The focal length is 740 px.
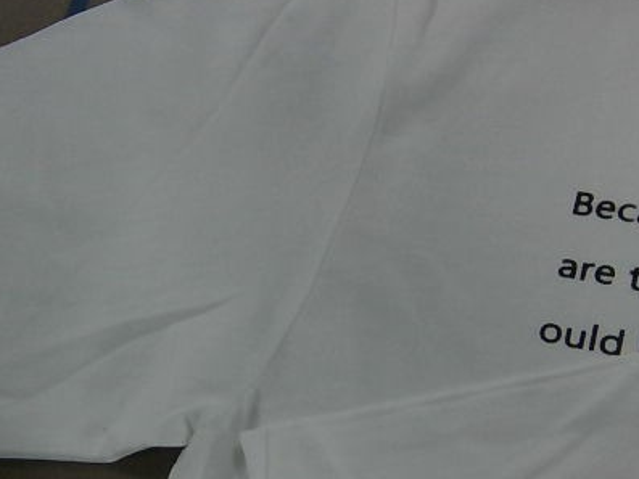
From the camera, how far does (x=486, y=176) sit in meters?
0.273

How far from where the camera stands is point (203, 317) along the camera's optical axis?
0.280m

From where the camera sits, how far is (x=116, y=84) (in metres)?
0.332

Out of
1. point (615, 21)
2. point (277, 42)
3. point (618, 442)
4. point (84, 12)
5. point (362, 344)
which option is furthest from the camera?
point (84, 12)

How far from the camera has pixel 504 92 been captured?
0.283m

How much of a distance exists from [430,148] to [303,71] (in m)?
0.065

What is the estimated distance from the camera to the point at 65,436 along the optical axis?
0.277m

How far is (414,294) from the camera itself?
0.263 meters

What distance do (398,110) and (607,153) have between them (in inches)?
2.98

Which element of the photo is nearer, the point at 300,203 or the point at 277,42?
the point at 300,203

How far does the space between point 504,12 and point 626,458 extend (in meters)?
0.168

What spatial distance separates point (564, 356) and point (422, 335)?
0.045 m

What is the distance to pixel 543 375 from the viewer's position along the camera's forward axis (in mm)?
243

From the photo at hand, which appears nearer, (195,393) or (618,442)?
(618,442)

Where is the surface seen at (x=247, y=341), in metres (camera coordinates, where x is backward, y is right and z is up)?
(-0.272, -0.027, -0.038)

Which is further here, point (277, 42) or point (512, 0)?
point (277, 42)

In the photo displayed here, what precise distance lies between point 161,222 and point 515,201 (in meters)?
0.137

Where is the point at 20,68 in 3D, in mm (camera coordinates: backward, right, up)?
(-351, -143, 82)

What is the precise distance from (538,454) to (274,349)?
9.5 cm

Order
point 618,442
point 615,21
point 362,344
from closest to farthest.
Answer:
1. point 618,442
2. point 362,344
3. point 615,21

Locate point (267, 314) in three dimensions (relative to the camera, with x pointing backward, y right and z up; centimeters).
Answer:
(-27.4, -1.9, -2.8)

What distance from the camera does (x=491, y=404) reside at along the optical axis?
9.57 inches

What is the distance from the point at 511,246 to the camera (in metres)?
0.261
